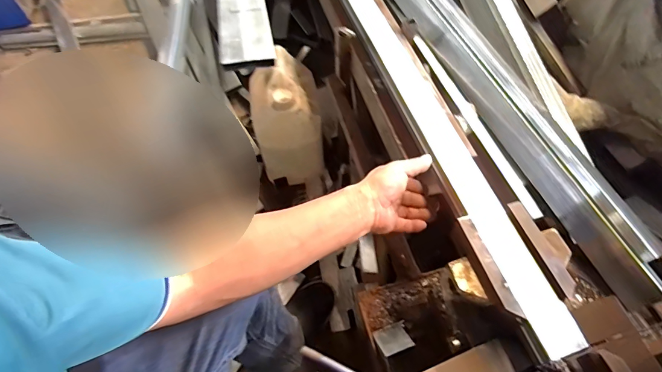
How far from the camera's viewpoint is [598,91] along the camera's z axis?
32.01 inches

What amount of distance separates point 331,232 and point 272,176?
641 mm

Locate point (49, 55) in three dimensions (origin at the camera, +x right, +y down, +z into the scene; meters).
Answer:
(-1.161, -0.543, 1.590)

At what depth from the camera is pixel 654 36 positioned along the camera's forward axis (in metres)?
0.741

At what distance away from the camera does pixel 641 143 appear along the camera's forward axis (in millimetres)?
769

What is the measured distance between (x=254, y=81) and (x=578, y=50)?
78.6cm

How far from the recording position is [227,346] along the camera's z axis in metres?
0.503

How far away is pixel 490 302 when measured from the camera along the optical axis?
1.482 feet

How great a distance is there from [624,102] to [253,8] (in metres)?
0.814

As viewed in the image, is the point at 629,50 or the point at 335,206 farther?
the point at 629,50

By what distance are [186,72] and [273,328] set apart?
1131 millimetres

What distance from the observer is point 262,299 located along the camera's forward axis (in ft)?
1.812

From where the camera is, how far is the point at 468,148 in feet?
2.070

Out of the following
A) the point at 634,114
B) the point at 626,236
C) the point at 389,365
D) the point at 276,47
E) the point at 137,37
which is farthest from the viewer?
the point at 137,37

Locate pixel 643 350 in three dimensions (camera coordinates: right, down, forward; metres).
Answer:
(0.358, 0.188, 0.436)

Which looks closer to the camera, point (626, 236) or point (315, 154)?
point (626, 236)

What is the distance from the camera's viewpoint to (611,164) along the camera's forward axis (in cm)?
88.1

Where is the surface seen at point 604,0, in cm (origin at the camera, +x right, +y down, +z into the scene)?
(59.3, -40.3, 79.8)

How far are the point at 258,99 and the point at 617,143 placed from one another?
0.854m

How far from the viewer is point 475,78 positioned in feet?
2.650

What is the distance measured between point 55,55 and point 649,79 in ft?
6.539

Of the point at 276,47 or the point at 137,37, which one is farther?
the point at 137,37

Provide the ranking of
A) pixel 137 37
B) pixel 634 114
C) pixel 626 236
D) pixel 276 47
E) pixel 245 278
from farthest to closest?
pixel 137 37
pixel 276 47
pixel 634 114
pixel 626 236
pixel 245 278
